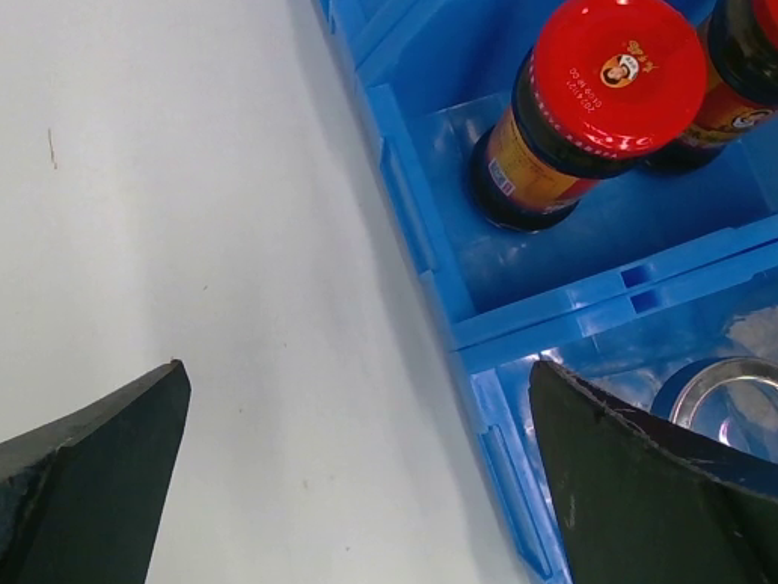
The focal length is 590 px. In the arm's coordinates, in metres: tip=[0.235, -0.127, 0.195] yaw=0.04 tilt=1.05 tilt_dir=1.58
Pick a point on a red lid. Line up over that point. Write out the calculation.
Red lid: at (618, 71)
Where the gripper would land: (345, 394)
Gap right in the picture ≈ 0.101 m
Gap up in the picture ≈ 0.115 m
Picture right, in the arm's axes = (cos(yaw), sin(yaw)) = (cos(0.04), sin(0.04)) = (0.999, 0.040)
Picture up, in the arm's axes = (-sin(yaw), cos(yaw)) = (-0.040, 0.999)
Move = gap right × picture right + gap up × picture up = 0.101 × (0.999, 0.040) + 0.115 × (-0.040, 0.999) = (0.096, 0.119) m
Target = tip + move = (0.235, -0.127) + (0.096, 0.119) = (0.331, -0.008) m
Distance to move = √(0.096² + 0.119²) = 0.153 m
Already lined up (within 0.02 m)? 0.153 ≥ 0.02, so no
